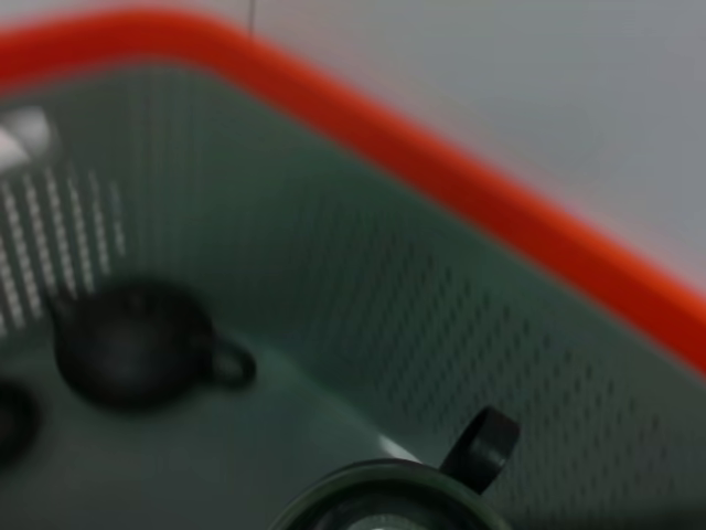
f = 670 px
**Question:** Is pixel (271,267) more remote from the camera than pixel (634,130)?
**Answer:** yep

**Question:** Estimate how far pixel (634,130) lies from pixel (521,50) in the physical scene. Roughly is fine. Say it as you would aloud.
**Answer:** fifty-two millimetres

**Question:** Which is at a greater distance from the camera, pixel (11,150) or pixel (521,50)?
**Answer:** pixel (11,150)

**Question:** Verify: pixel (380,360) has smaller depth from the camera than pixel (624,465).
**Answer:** nope

